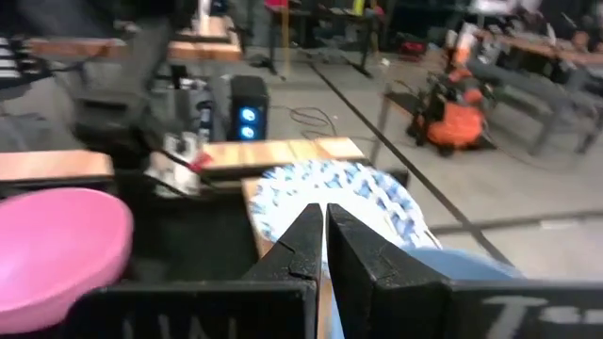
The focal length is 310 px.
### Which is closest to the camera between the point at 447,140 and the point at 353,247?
The point at 353,247.

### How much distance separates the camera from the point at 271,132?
2.48m.

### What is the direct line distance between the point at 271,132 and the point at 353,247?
2.44m.

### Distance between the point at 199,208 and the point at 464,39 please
3.90m.

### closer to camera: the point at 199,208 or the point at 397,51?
The point at 199,208.

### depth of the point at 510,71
2.89m.

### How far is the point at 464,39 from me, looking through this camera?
3.42m.

